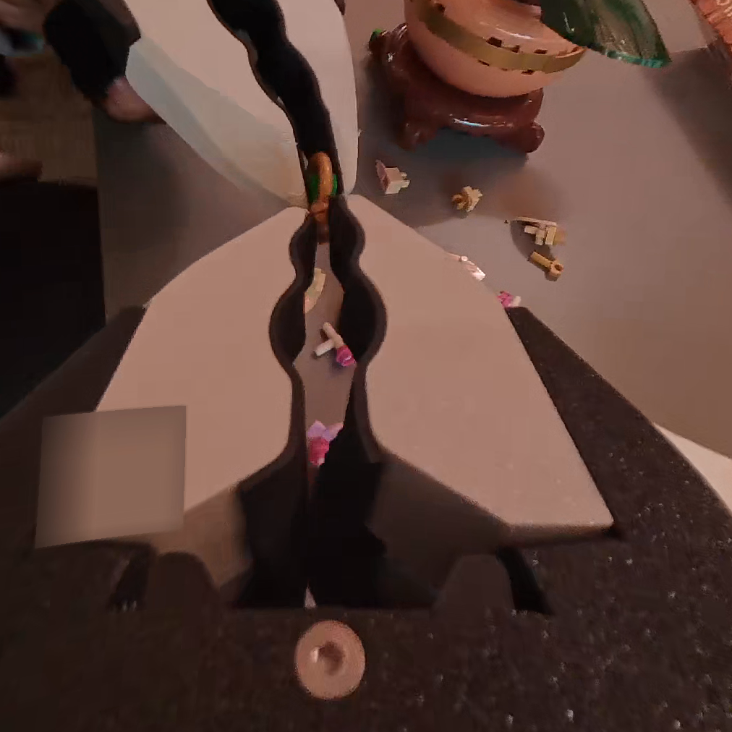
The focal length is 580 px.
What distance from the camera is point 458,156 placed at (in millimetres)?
263

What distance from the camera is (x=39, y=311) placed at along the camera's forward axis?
11.79 inches

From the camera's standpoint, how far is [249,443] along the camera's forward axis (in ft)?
0.243

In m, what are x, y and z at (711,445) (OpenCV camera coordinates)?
(0.128, 0.027, 0.236)

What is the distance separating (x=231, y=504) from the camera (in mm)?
69

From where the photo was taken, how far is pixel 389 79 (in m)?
0.248

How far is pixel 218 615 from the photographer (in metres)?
0.057

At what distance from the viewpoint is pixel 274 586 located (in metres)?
0.176

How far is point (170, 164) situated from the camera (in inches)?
8.65

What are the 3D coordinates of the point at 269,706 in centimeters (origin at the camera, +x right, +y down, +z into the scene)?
(-0.8, 2.6, 5.2)

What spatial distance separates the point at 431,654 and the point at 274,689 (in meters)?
0.013

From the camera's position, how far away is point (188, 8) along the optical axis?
0.126 meters

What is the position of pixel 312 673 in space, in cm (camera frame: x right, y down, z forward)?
(-0.5, 2.6, 5.7)
